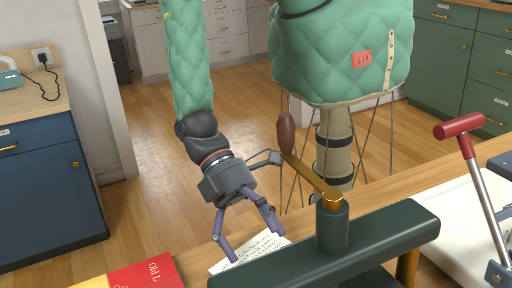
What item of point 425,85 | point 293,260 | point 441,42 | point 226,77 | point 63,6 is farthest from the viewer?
point 226,77

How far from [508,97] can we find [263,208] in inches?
91.17

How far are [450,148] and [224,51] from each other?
2.392 metres

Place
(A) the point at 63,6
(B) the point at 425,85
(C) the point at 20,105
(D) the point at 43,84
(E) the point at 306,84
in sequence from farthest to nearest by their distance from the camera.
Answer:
(B) the point at 425,85, (A) the point at 63,6, (D) the point at 43,84, (C) the point at 20,105, (E) the point at 306,84

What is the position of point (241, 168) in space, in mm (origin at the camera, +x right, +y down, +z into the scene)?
(-24, 41, 693)

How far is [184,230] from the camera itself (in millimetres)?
2126

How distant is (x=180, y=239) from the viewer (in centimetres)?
206.9

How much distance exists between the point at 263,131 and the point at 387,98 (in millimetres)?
1044

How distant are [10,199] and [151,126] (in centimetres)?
153.8

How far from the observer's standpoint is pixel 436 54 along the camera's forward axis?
9.144 ft

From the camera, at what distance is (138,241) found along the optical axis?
2.077 m

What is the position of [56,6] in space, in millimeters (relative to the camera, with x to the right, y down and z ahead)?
(-980, -675, 2037)

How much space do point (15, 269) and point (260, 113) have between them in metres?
1.961

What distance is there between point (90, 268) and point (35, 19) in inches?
48.39

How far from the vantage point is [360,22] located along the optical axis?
1048 millimetres

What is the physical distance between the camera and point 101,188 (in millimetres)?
2513

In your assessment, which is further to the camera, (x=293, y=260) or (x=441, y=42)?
(x=441, y=42)

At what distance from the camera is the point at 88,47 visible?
2.178m

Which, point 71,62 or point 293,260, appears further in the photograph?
point 71,62

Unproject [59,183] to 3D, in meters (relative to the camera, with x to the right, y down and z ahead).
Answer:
(-0.853, 0.172, 1.801)

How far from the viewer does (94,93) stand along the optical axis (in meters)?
2.291

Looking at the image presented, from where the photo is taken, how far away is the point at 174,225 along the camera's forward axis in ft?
7.107

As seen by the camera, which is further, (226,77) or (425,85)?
(226,77)
